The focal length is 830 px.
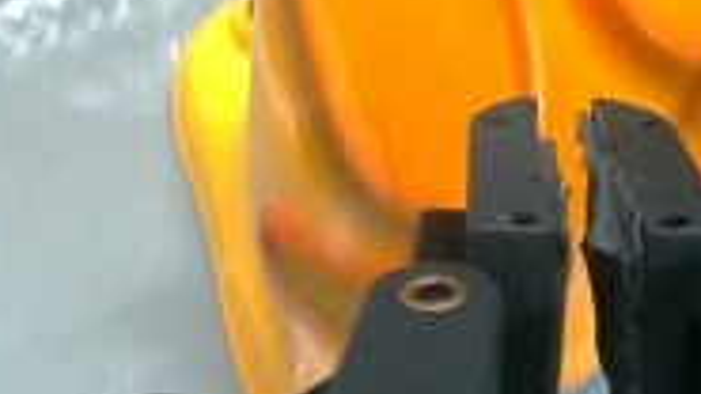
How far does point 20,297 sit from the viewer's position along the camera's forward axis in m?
0.386

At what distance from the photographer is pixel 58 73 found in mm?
440

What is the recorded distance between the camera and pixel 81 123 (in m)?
0.429

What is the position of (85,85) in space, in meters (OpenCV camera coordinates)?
(-0.128, -0.056, 0.439)

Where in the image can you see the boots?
(399,13)

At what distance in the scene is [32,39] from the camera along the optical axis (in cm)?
44.8

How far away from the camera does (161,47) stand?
0.454 metres

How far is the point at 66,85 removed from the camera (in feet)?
1.436

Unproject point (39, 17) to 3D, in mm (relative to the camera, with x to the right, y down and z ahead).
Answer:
(-155, -92, 456)

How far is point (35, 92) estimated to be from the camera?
434 millimetres

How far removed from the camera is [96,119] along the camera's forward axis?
43.1 cm
